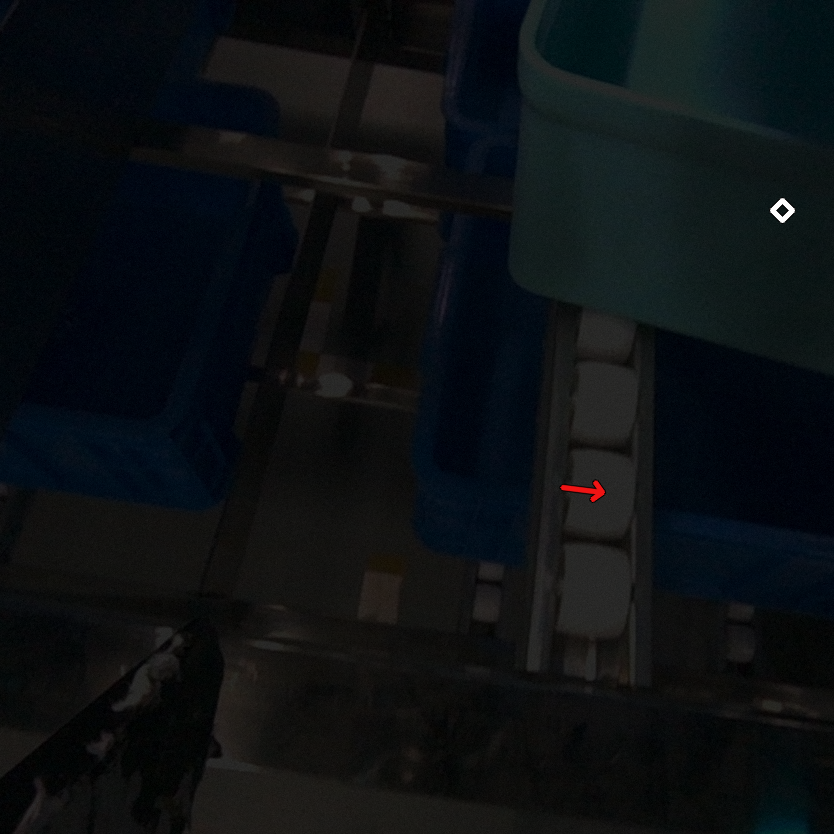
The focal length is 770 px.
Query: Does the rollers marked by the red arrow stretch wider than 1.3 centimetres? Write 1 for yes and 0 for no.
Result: 1
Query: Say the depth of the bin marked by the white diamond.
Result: Roughly 21.6 centimetres.
